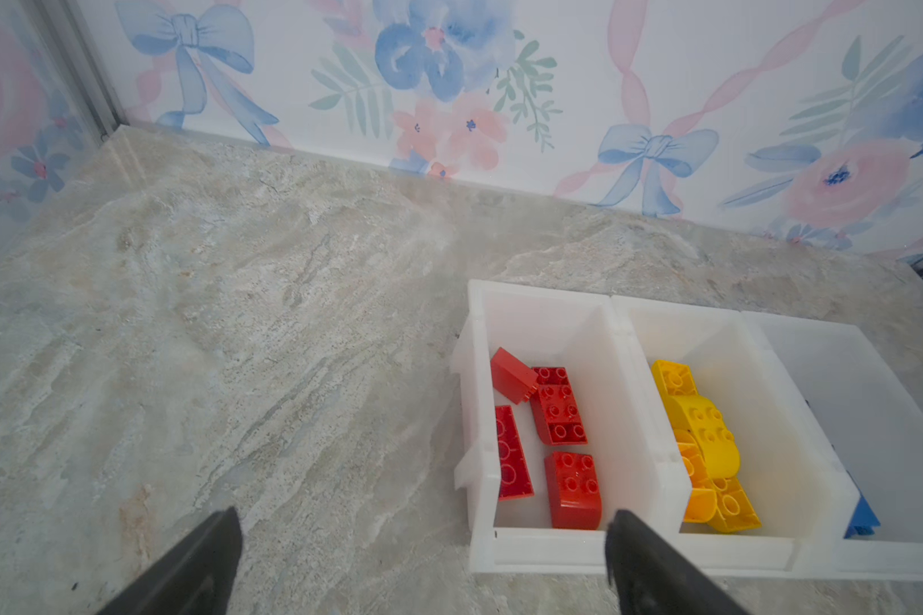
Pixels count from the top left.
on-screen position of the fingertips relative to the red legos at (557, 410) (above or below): Below.
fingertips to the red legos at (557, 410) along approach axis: 18.1 cm.
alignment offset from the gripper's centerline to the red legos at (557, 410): 11.2 cm right, then 11.9 cm down.
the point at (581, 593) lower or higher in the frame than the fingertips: Lower.
